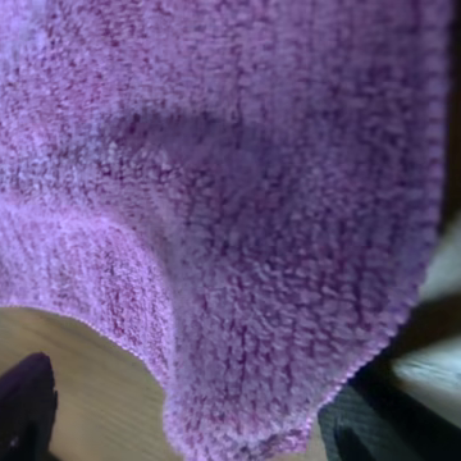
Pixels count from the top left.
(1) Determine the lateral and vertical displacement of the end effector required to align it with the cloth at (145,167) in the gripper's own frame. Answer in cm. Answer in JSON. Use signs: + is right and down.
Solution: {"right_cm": -0.7, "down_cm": -4.6}
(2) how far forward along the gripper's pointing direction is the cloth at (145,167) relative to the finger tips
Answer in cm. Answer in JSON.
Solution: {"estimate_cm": 1.5}
